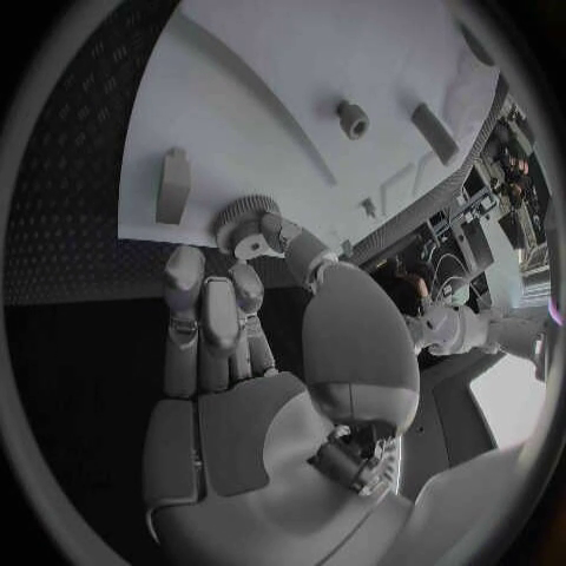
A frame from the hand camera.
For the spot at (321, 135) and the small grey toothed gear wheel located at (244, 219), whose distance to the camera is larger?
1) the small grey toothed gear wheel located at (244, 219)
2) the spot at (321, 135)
1
